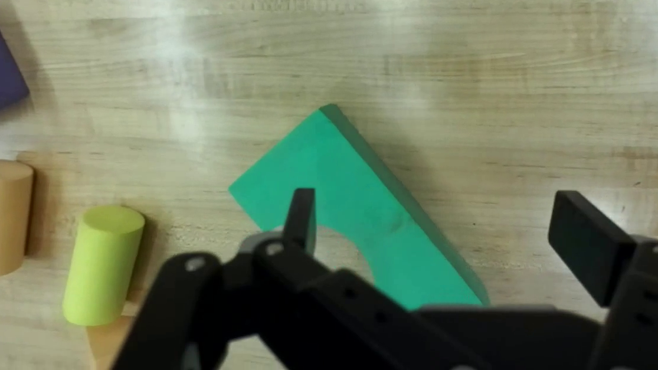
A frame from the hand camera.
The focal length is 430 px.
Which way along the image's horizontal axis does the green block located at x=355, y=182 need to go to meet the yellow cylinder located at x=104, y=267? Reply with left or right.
Left
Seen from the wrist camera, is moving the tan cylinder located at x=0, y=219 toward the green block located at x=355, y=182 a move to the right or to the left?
Right
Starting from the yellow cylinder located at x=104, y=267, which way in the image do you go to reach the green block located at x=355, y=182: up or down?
Up
